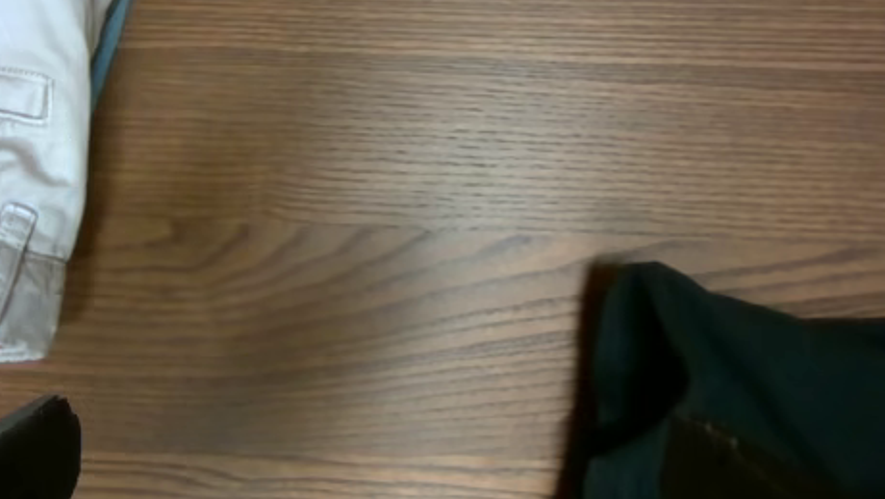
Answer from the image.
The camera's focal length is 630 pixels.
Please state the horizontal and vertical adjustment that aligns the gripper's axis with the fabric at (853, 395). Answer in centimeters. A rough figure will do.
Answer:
right: 26 cm, then down: 16 cm
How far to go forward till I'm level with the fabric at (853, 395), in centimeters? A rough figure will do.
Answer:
18 cm
